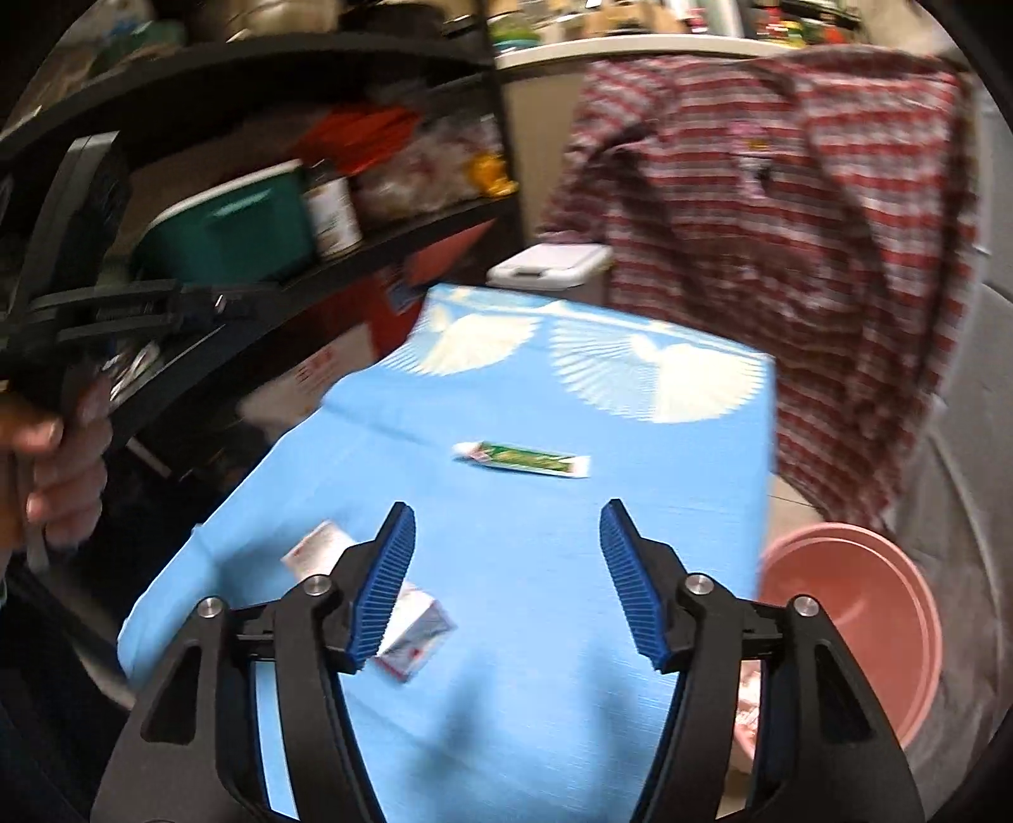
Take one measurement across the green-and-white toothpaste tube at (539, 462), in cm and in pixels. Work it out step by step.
True size ≈ 12.1 cm
Edge pixels: (452, 449), (588, 470)
Size in the image = √((588 − 452)² + (470 − 449)²) = 138 px
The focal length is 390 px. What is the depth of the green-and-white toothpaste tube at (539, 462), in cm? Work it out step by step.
Distance from the camera = focal length × true size / size in the image = 390 × 12.1 / 138 = 34.2 cm
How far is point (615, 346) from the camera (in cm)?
45.7
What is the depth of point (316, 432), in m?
0.403
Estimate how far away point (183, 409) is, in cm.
43.4
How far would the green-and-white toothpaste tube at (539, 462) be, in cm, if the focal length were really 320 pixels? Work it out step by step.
Distance from the camera = focal length × true size / size in the image = 320 × 12.1 / 138 = 28.1 cm
